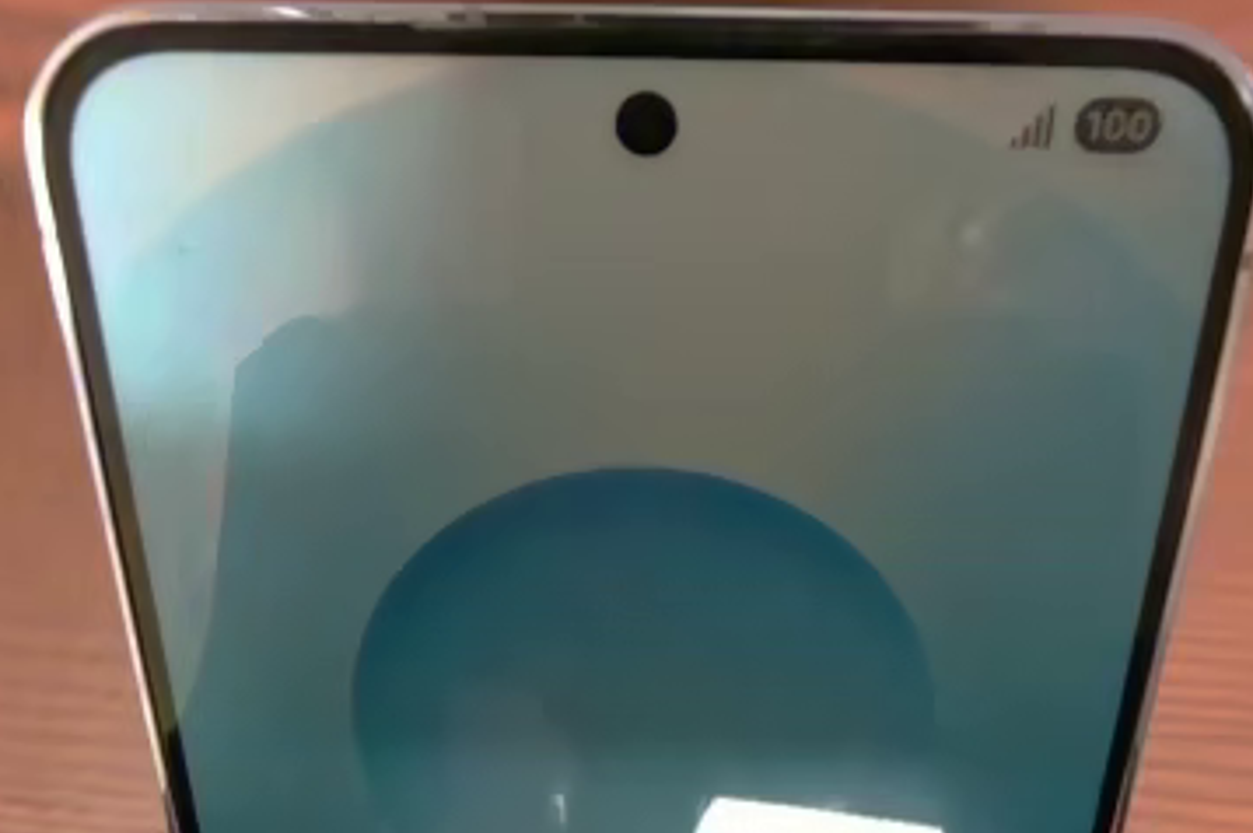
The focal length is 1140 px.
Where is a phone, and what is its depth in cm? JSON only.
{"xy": [649, 337], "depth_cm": 7.1}
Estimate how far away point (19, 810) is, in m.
0.191
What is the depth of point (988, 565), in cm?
7.6
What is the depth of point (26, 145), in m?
0.179
